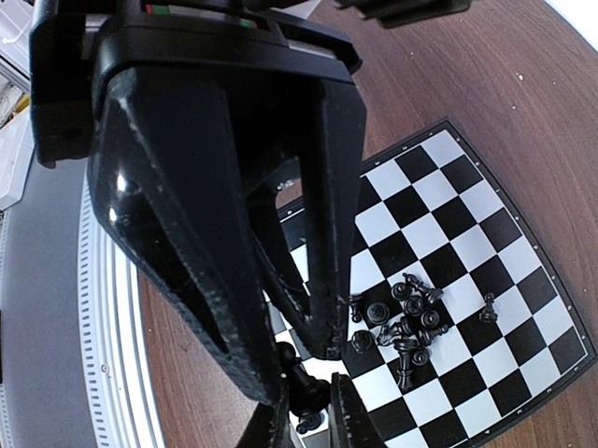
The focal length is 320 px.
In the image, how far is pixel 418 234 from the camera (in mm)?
262

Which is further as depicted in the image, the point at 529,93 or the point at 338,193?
the point at 529,93

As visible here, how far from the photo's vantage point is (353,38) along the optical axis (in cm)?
38.2

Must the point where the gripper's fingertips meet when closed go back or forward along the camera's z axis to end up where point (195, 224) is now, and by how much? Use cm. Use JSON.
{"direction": "back", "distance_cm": 3.7}

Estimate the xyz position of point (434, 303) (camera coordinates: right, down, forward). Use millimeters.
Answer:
(104, 66, 233)

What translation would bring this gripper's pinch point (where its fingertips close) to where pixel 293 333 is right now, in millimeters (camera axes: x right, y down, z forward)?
(-10, 43, 172)

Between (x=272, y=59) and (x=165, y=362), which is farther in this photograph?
(x=165, y=362)

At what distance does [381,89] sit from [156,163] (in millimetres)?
347

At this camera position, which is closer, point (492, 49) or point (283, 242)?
point (283, 242)

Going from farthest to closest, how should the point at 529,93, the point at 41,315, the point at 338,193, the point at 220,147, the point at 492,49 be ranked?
the point at 41,315
the point at 492,49
the point at 529,93
the point at 338,193
the point at 220,147

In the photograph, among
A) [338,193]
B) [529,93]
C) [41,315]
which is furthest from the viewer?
[41,315]

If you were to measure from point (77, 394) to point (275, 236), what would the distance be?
44.0 centimetres

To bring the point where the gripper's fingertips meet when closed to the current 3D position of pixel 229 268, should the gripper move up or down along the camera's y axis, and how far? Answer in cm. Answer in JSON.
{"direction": "up", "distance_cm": 4.5}

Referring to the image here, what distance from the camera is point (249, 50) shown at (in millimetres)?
64

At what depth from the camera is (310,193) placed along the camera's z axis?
0.273ft

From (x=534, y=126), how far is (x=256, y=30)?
0.341m

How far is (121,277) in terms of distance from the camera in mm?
358

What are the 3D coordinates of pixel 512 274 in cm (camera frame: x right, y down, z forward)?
(17.6, 4.5, 22.6)

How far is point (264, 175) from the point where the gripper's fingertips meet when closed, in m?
0.070

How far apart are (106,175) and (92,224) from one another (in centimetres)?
43.9

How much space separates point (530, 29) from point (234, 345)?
20.31 inches

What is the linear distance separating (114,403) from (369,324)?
0.328 m

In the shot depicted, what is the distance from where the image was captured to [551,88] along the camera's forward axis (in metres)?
0.280

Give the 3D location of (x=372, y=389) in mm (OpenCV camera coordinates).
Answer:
(56, 137, 230)

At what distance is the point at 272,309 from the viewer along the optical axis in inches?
10.74

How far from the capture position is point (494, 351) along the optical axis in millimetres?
211

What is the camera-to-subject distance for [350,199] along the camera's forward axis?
0.084 m
